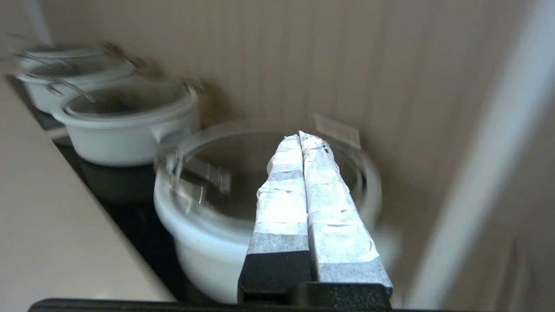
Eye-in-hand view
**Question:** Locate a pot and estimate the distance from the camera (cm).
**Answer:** (204, 242), 32.3 cm

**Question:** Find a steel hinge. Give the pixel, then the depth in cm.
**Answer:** not visible

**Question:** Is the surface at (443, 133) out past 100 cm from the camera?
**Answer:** no

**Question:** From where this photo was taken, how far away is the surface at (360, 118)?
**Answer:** 54.4 cm

